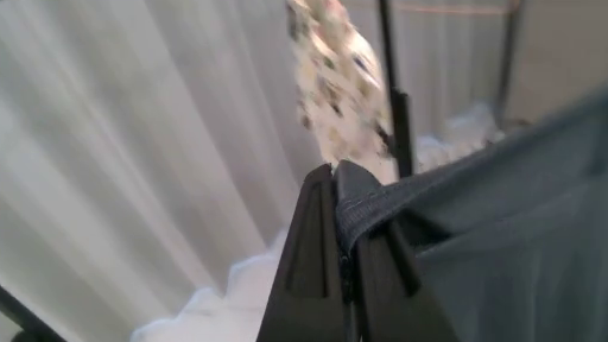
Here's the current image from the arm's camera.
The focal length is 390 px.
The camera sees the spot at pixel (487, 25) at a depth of 171 centimeters.
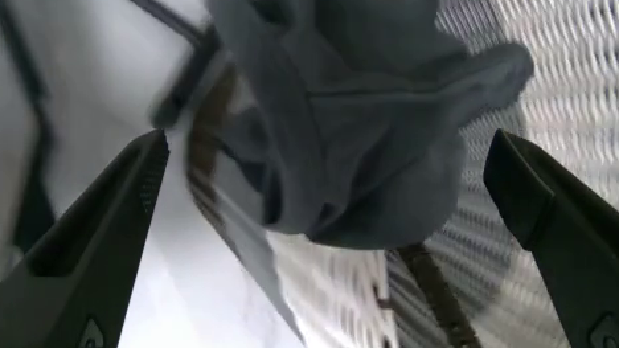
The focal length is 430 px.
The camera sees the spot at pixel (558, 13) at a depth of 38 centimeters.
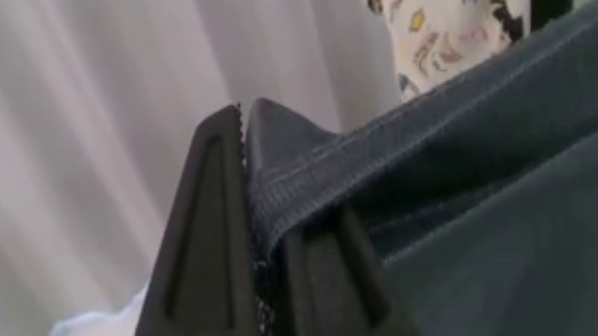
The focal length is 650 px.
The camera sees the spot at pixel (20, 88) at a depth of 108 centimeters.
